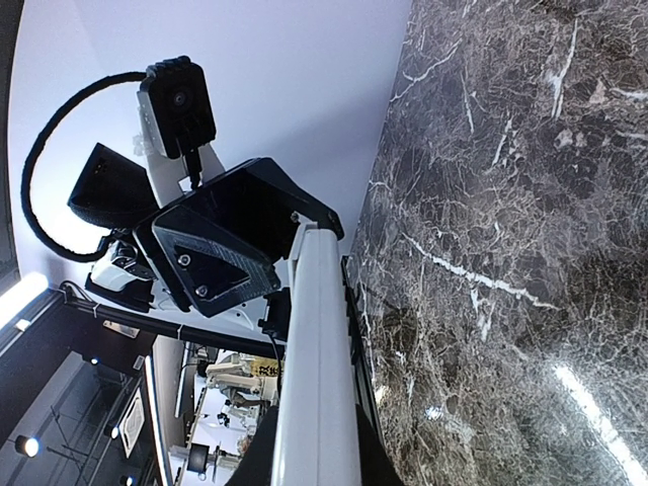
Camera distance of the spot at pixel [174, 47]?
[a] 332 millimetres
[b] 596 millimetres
b
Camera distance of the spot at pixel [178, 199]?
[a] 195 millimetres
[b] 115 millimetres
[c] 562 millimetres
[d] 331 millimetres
a
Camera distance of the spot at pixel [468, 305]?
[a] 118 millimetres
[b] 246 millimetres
b
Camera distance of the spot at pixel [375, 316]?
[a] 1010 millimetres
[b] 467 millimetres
b
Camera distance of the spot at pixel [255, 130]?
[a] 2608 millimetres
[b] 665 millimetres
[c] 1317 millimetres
b
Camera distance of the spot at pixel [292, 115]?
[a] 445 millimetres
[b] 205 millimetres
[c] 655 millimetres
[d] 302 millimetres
c
